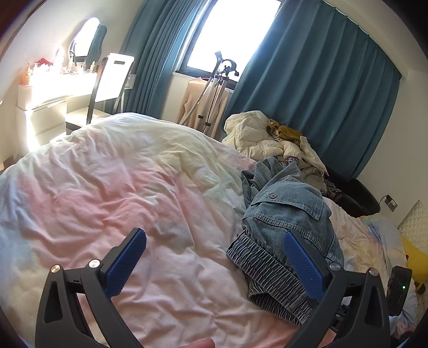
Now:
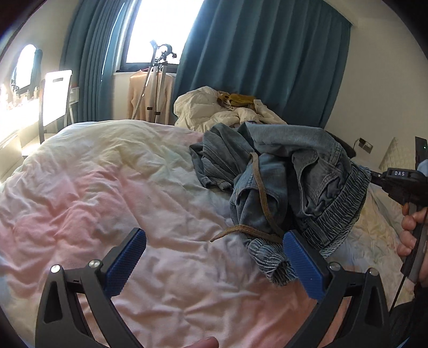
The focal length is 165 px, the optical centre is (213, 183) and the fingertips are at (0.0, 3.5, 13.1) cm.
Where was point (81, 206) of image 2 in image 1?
[139, 201]
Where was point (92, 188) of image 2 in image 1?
[152, 187]
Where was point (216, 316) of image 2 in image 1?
[240, 324]
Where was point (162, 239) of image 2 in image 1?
[210, 252]
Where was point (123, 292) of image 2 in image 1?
[169, 291]
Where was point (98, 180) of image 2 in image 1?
[158, 181]
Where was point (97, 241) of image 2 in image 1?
[151, 239]
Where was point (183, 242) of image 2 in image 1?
[226, 258]
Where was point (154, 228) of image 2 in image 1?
[205, 241]
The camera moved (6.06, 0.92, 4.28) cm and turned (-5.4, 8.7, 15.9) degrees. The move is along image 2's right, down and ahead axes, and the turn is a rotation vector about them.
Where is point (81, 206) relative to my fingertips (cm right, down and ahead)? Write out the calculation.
Match in image 1: (139, 201)
Lens distortion: too large to triangulate
Depth ≈ 20.5 cm
Right of the camera ≈ -21.6 cm
Down from the camera ≈ 3.8 cm
Offset = (right, down, depth) - fingertips = (-21.6, 3.8, 20.5) - (0.0, 3.5, 13.1) = (-21.6, 0.3, 7.4) cm
Would the fingertips close on that exact spot? no
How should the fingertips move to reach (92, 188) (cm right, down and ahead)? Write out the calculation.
Match in image 1: (152, 187)
Lens distortion: too large to triangulate
Depth ≈ 24.1 cm
Right of the camera ≈ -22.1 cm
Down from the camera ≈ 1.0 cm
Offset = (right, down, depth) - fingertips = (-22.1, 1.0, 24.1) - (0.0, 3.5, 13.1) = (-22.1, -2.5, 11.0) cm
Would the fingertips close on that exact spot? no
